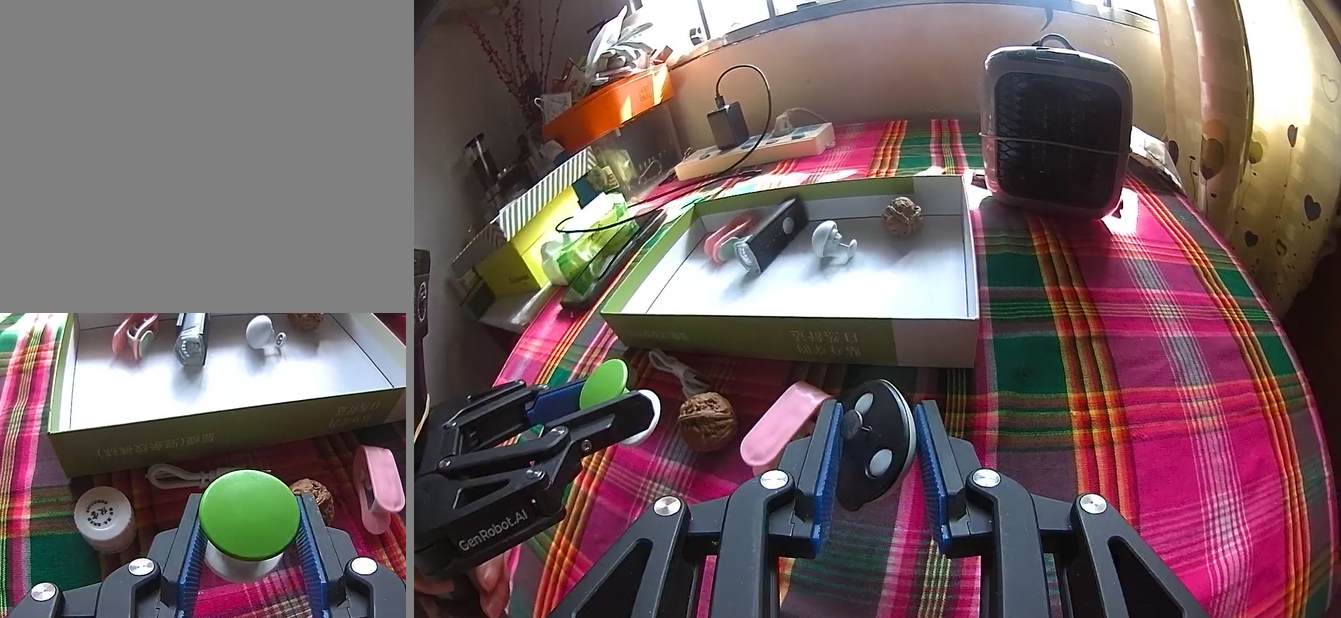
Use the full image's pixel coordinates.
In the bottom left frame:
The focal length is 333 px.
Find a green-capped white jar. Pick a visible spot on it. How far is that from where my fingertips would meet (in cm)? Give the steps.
Where the fingertips would meet: at (250, 504), depth ≈ 13.1 cm
Green-capped white jar: at (248, 521), depth ≈ 10.1 cm
Ahead = object depth - fingertip depth = 10.1 - 13.1 = -3.0 cm
Right of the fingertips ≈ 0.0 cm
Down from the fingertips ≈ -0.2 cm
Total distance = sqrt(ahead^2 + right^2 + down^2) = sqrt((-3.0)^2 + 0.0^2 + (-0.2)^2) = 3.0 cm
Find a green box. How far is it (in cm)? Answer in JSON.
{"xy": [197, 430], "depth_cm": 16.1}
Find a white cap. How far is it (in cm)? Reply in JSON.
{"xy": [104, 517], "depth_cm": 13.0}
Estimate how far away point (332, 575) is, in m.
0.07
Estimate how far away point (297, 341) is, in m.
0.28
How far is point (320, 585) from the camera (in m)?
0.07
